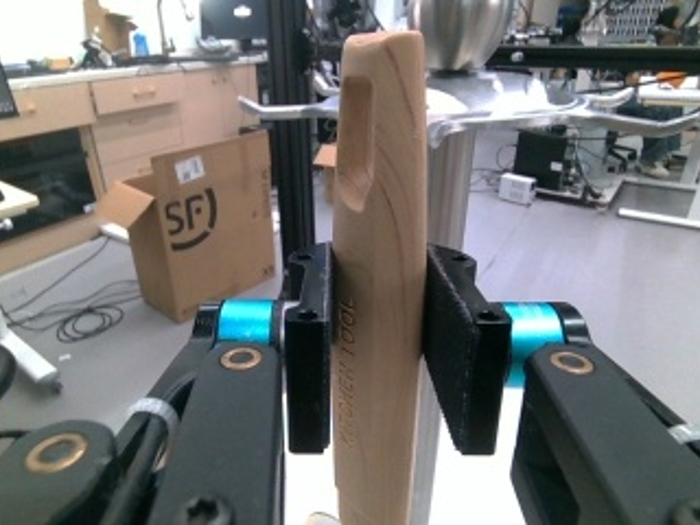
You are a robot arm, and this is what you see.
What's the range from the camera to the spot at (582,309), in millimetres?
1926 millimetres
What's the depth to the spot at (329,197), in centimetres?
310.7 centimetres
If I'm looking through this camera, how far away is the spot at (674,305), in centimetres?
196.4 centimetres
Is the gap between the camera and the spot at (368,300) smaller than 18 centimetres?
Yep
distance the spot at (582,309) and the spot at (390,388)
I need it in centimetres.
205.3 centimetres
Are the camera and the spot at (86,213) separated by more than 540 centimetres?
Nope
